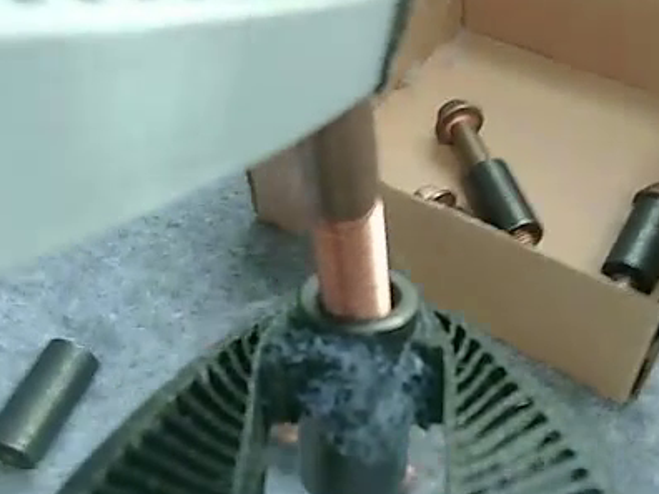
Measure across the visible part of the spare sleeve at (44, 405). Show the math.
True span ≈ 1.9 cm
Endpoints: (17, 386), (66, 421)
Span in pixels = √((66 - 17)² + (421 - 386)²) = 60 px
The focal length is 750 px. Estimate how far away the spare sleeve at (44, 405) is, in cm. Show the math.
Depth = focal length × true span / span in pixels = 750 × 1.9 / 60 = 23.8 cm
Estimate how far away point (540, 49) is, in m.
0.352
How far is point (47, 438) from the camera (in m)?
0.219
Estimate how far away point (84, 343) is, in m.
0.257
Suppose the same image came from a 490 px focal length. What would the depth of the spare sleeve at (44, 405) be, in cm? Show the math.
Depth = focal length × true span / span in pixels = 490 × 1.9 / 60 = 15.5 cm
